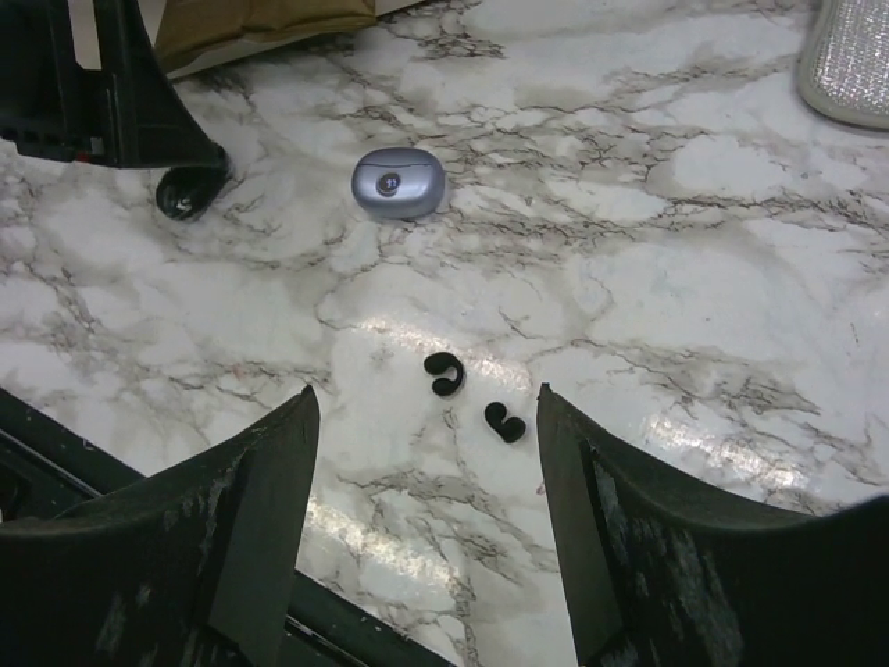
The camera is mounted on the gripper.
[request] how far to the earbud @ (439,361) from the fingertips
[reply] 19.0 centimeters
